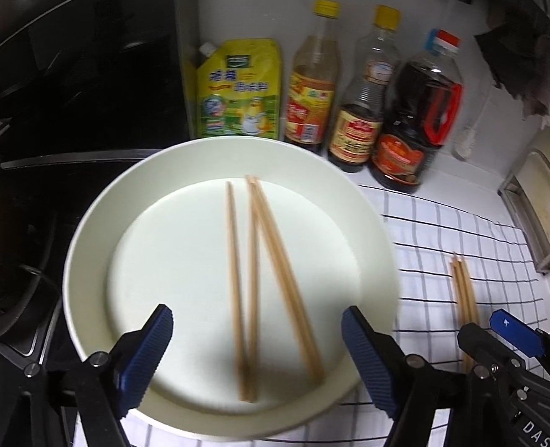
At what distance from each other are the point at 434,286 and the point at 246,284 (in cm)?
23.7

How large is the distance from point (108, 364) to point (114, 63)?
367 mm

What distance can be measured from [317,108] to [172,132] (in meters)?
0.212

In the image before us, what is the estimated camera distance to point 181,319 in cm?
20.6

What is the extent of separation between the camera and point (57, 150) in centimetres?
36.4

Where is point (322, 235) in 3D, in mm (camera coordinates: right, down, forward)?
(52, 13, 277)

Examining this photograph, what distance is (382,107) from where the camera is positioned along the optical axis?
1.006 ft

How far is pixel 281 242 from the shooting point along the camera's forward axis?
26.6 centimetres

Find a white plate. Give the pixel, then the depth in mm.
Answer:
(98, 227), 212 mm

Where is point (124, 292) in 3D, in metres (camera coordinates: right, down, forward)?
(-0.146, 0.066, 0.213)

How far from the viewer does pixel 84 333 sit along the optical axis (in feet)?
0.472

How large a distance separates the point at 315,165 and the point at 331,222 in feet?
0.217

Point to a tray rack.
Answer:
(543, 211)

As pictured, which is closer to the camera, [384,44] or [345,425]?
[345,425]

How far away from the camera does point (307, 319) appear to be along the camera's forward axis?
8.54 inches

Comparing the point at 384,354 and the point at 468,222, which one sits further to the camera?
the point at 468,222

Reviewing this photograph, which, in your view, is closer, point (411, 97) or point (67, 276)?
point (67, 276)

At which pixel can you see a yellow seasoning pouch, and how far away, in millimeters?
(237, 89), 347 millimeters

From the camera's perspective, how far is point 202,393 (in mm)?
168

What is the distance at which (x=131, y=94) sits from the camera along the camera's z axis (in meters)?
0.293
